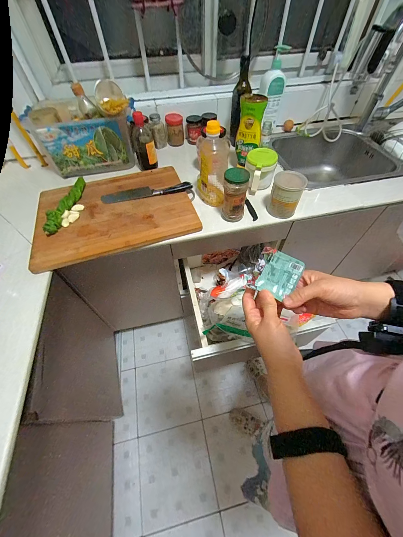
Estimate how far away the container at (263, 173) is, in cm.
69.0
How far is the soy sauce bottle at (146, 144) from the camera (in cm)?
75.1
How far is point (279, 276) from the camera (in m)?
0.327
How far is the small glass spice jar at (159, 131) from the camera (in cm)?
87.6
